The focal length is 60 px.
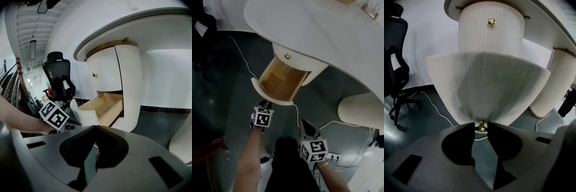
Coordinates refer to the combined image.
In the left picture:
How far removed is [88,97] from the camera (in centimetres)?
121.1

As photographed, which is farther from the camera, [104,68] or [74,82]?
[74,82]

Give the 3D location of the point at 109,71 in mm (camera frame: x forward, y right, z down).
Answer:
(263, 66, -122)

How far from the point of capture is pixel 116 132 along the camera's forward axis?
77 mm

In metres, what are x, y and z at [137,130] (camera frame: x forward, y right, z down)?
(0.440, 0.417, 0.357)

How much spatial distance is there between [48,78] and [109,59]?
901mm

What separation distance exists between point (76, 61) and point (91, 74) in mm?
884

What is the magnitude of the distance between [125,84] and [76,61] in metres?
1.058

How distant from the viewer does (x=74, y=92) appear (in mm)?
1053

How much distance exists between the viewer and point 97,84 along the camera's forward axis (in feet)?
1.116

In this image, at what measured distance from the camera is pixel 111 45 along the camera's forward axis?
200 mm

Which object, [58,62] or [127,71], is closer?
[127,71]

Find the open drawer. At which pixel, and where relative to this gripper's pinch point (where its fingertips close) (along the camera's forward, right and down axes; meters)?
(101, 107), offset (0.378, 0.055, 0.042)

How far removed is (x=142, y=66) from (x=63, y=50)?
1552 mm

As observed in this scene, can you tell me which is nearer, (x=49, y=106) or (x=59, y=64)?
(x=49, y=106)

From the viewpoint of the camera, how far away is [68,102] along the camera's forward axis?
1175 mm

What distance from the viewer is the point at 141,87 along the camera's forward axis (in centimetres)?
30.0

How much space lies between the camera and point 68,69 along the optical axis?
3.061 feet
